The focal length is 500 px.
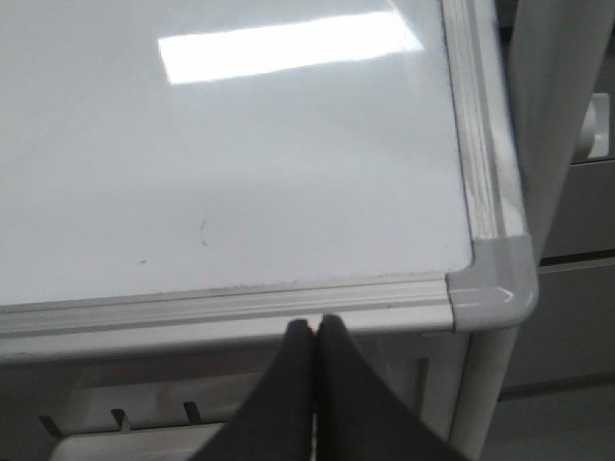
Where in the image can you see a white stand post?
[550, 105]

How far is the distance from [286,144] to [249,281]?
0.052 meters

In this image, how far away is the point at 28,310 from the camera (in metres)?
0.175

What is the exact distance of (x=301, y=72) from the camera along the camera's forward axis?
19.1 centimetres

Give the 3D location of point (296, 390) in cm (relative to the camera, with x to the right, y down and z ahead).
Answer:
(-0.2, 2.6, 8.3)

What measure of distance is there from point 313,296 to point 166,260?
0.053m

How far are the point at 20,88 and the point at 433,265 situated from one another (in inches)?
6.53

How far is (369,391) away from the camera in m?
0.082

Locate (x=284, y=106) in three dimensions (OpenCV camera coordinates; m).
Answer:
(-0.009, -0.047, 0.189)

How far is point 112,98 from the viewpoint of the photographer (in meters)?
0.190

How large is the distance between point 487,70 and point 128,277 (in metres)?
0.149

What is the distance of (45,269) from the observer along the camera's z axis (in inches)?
7.05

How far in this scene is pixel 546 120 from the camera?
16.8cm

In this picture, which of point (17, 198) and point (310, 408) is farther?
point (17, 198)

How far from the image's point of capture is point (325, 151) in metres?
0.185

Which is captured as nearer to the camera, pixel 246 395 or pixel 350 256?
pixel 350 256

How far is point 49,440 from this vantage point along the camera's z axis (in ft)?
1.024

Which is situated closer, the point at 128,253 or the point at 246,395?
the point at 128,253
